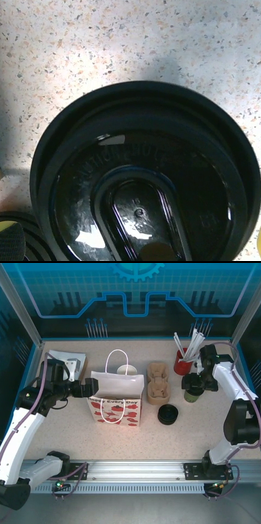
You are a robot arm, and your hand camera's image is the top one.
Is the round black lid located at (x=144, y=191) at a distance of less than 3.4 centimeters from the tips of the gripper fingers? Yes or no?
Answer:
yes
